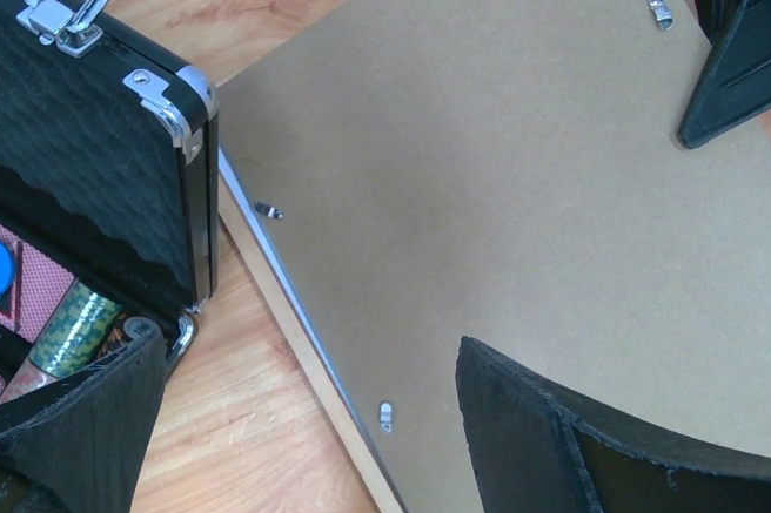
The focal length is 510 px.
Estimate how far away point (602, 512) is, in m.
0.07
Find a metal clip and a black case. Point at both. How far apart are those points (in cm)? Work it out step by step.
Metal clip: pixel (64, 26), depth ≈ 17.8 cm
Black case: pixel (53, 116), depth ≈ 26.7 cm
Gap in the image plane ≈ 4.9 cm
Depth gap = 26.7 − 17.8 = 8.9 cm
Distance = √(gap in the image plane² + depth gap²) = √(4.9² + 8.9²) = 10.2 cm
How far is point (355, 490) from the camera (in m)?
0.39
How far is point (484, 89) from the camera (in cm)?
34.5
